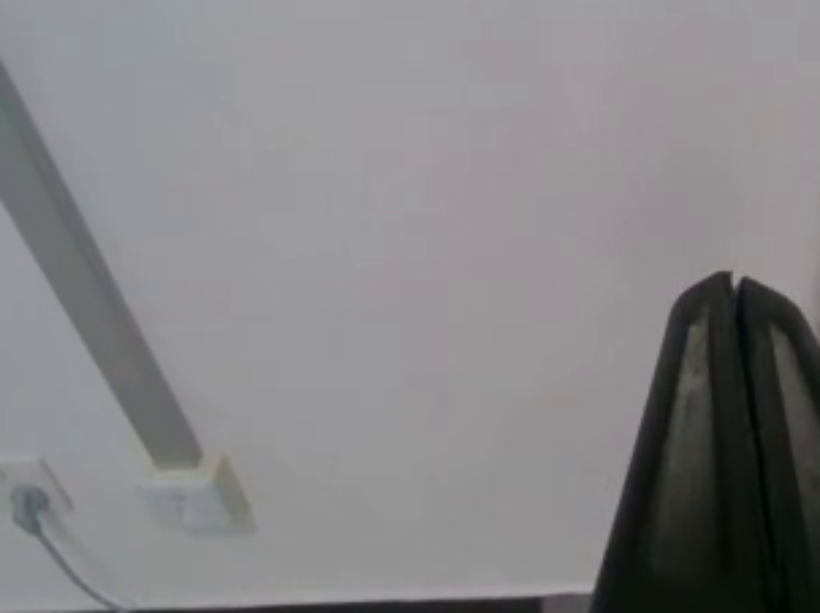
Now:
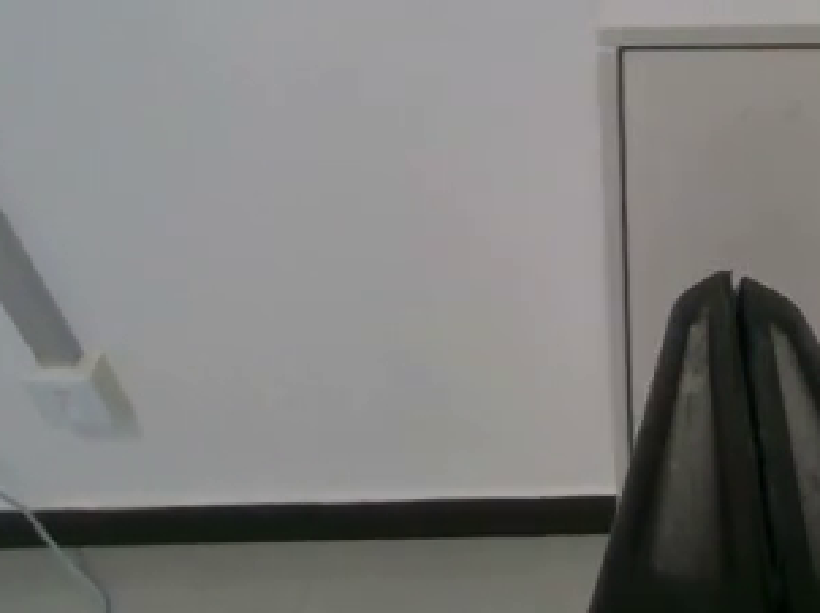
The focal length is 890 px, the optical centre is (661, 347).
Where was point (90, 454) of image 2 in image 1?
[201, 553]
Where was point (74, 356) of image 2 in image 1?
[194, 458]
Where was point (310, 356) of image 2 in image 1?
[457, 452]
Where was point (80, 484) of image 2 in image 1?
[186, 583]
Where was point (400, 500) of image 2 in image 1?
[535, 593]
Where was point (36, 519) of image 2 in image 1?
out of view
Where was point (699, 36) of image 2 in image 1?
out of view
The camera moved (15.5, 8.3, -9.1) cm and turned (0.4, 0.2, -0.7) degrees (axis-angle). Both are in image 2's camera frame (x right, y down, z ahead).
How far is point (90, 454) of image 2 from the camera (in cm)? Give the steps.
Match in image 1: (201, 553)
Lens distortion: small
With the camera's turn undone = (201, 553) rotated by (-0.4, -0.2, 0.7) degrees = (194, 554)
Parallax in x = 194 - 90 = 104 px
Pixels from centre = 194 - 661 = -467 px
Depth = (focal length · move right - pixels from centre · move ahead) / parallax = (890 · 15.5 - (-467) · (-9.1)) / 104 = (13795 - 4249.7) / 104 = 9545.3 / 104 = 91.8 cm
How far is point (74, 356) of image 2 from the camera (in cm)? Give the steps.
Match in image 1: (194, 458)
Lens distortion: small
With the camera's turn undone = (194, 458) rotated by (-0.4, -0.2, 0.7) degrees = (188, 459)
Parallax in x = 188 - 74 = 114 px
Pixels from centre = 188 - 661 = -473 px
Depth = (focal length · move right - pixels from centre · move ahead) / parallax = (890 · 15.5 - (-473) · (-9.1)) / 114 = (13795 - 4304.3) / 114 = 9490.7 / 114 = 83.3 cm
